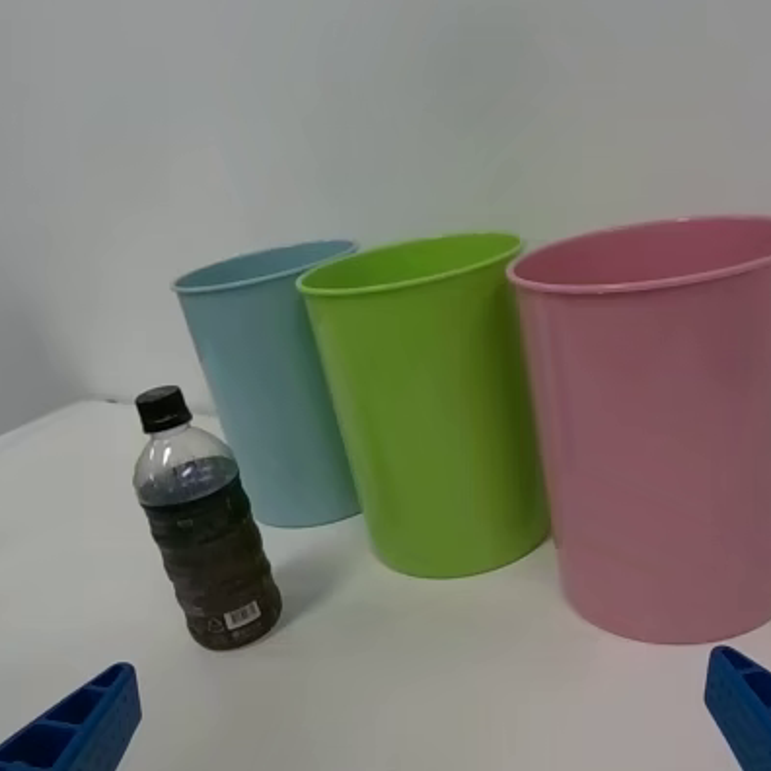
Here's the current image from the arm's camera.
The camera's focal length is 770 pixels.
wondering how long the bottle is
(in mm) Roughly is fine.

185 mm

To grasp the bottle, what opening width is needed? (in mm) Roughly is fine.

65 mm

